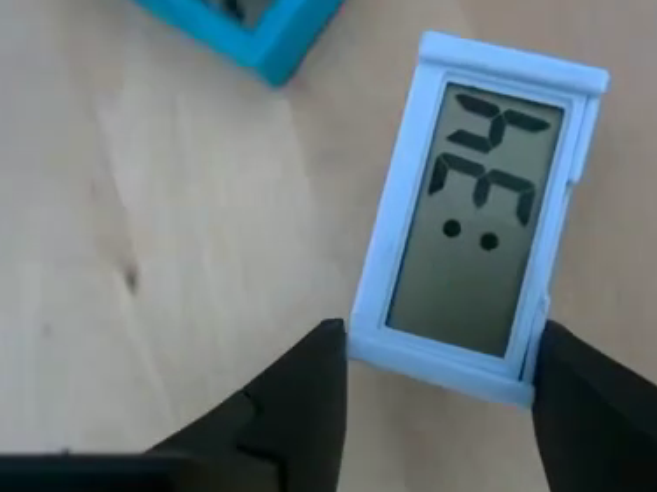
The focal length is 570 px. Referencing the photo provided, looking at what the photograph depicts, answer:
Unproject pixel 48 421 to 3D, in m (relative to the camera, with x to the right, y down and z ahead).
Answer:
(-0.066, 0.042, 0.140)

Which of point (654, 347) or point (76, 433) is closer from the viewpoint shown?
point (654, 347)

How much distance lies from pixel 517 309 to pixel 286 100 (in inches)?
2.94

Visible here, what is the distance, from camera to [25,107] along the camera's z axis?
152 mm

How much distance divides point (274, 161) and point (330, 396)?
0.229ft

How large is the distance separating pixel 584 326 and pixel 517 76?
0.184 ft

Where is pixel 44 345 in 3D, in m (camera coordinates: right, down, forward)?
(-0.068, 0.024, 0.142)

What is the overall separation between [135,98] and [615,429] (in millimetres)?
129

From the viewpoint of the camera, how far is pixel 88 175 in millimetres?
146

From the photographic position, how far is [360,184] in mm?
131

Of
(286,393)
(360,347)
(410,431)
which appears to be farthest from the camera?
(410,431)

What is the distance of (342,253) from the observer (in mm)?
130

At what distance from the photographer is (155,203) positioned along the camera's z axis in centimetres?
14.1

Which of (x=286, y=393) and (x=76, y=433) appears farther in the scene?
(x=76, y=433)

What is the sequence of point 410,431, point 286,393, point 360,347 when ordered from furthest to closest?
point 410,431
point 360,347
point 286,393

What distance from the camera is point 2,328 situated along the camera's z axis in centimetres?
14.5

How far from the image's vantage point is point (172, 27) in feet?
0.478

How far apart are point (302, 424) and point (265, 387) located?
0.011 metres

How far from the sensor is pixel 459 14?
132 mm

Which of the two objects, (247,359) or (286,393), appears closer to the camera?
(286,393)

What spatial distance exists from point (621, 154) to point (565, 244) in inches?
0.94

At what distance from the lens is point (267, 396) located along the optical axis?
0.241ft

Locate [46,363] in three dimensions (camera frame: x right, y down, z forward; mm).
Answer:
(-67, 28, 142)
